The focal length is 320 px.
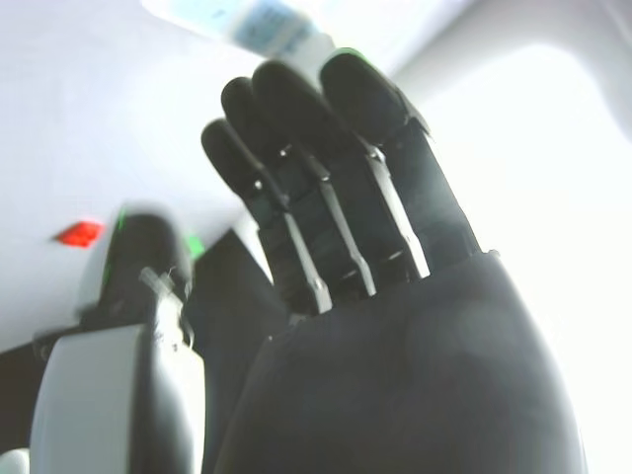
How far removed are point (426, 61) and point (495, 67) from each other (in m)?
0.079

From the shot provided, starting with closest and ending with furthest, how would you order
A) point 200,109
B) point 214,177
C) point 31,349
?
point 200,109 < point 214,177 < point 31,349

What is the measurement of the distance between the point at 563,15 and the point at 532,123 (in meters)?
0.106

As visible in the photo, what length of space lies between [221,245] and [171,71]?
1.172 feet

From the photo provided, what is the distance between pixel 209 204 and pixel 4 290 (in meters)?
0.221

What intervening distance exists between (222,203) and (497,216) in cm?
36.7

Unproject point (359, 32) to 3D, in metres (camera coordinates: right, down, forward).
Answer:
(0.022, -0.184, 0.274)

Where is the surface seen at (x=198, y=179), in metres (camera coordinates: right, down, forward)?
(-0.146, -0.072, 0.345)

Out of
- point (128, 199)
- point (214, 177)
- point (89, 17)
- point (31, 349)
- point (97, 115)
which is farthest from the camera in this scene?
point (31, 349)

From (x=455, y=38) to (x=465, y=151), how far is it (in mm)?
130

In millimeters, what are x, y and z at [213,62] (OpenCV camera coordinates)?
(-85, -128, 224)

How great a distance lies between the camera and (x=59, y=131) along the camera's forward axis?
200 millimetres

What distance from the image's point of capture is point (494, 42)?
1.140 ft

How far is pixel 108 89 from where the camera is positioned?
195 mm

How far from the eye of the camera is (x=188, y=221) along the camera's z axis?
41.7cm

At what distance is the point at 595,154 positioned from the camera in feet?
1.152

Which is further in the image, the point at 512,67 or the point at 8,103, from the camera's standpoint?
the point at 512,67

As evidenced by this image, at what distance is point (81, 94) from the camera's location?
0.187m

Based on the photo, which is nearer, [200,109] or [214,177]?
[200,109]

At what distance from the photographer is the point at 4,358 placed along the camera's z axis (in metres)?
0.428

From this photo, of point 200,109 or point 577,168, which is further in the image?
point 577,168

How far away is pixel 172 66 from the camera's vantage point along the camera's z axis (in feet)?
0.678

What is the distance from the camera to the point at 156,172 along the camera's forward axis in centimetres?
29.4
